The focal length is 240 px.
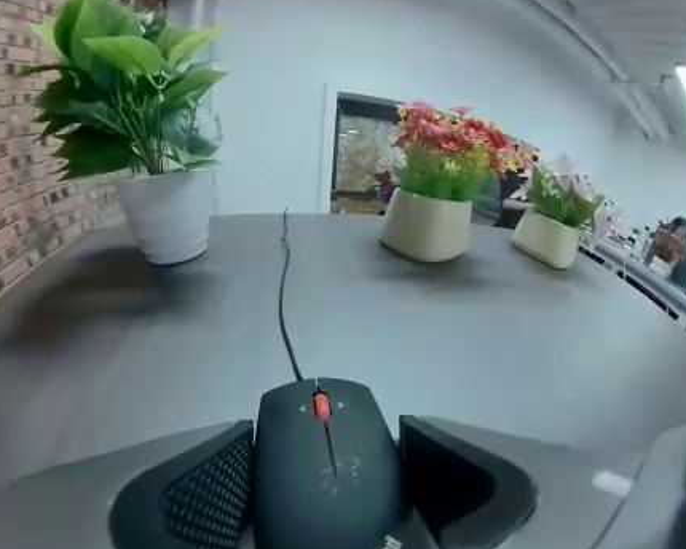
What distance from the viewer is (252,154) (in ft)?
6.024

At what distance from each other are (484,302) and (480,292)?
0.071 ft

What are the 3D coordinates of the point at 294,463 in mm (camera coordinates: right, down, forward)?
(-15, 62, 64)

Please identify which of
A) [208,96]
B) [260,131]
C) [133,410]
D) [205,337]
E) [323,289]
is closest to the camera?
[133,410]

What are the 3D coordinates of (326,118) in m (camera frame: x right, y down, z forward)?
(-0.122, -1.290, 1.856)

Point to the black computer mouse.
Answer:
(327, 489)

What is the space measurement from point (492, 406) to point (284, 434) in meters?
0.144

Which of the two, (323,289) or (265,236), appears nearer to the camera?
(323,289)

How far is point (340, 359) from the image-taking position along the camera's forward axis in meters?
0.165

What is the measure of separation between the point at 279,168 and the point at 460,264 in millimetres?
1958

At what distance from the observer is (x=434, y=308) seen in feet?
0.772

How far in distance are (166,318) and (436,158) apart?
0.347m

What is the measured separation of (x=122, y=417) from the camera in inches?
3.74

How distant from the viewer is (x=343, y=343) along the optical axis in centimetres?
18.0

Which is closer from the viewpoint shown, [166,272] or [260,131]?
[166,272]

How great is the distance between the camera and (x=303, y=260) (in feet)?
0.984

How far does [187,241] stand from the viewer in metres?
0.260

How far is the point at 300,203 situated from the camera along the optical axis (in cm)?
214.4
